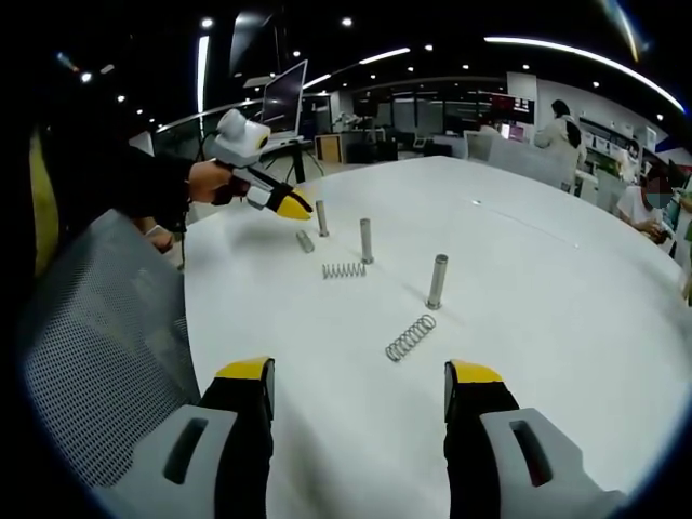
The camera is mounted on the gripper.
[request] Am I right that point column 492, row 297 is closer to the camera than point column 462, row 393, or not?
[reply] No.
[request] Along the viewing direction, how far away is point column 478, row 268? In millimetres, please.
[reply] About 269 millimeters.
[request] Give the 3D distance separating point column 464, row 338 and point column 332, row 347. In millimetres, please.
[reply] About 121 millimeters.
